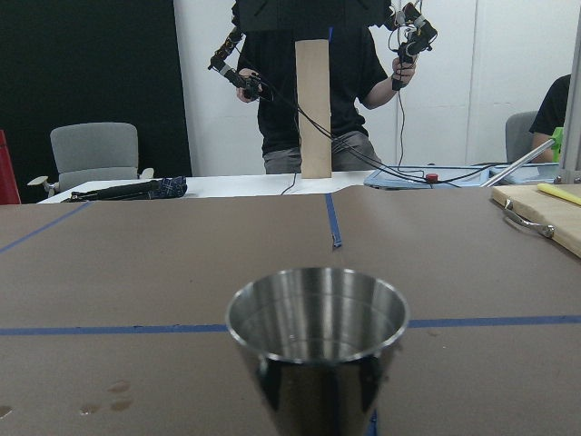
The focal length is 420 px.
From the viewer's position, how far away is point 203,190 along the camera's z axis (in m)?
1.225

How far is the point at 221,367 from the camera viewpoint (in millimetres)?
277

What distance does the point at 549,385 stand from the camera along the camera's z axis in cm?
24.5

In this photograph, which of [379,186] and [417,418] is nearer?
[417,418]

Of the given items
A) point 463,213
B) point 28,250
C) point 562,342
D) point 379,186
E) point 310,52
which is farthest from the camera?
point 310,52

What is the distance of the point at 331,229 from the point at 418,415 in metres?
0.315

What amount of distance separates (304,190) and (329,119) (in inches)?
9.86

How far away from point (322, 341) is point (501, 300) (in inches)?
10.09

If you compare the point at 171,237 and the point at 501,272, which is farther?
the point at 171,237

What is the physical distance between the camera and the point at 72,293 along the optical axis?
0.393 meters

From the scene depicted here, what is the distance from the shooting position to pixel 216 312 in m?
0.347

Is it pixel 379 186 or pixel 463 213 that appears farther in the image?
pixel 379 186

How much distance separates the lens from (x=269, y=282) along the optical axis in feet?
0.450

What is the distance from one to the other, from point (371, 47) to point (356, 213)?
4.016 feet

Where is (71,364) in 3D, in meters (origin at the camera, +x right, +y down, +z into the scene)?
(-0.150, 0.099, 0.288)

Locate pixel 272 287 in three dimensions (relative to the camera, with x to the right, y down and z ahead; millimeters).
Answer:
(-6, 22, 138)

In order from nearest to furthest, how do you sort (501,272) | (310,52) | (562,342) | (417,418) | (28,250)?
(417,418) → (562,342) → (501,272) → (28,250) → (310,52)

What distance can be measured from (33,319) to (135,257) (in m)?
0.136

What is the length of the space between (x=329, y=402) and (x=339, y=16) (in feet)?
3.988

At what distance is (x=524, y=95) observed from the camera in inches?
96.39

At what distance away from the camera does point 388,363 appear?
0.122 meters

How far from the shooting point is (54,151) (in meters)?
2.263

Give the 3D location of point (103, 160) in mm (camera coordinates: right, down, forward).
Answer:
(-1031, -329, 2315)
